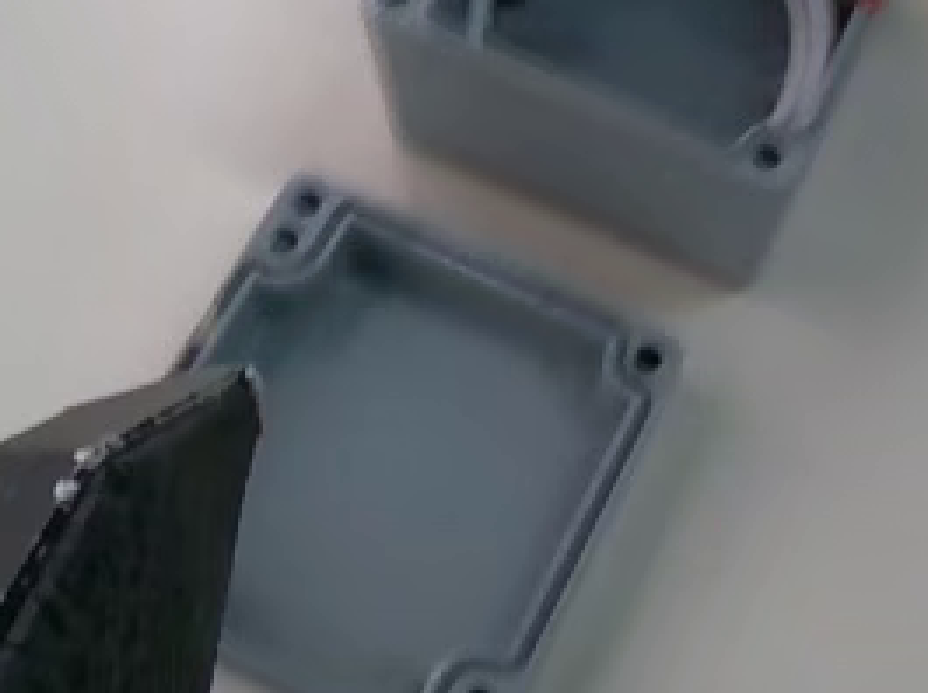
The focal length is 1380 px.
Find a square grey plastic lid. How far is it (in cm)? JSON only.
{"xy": [456, 411], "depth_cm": 22.1}
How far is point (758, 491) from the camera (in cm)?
22.7
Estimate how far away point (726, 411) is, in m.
0.232
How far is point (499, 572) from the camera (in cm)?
21.1
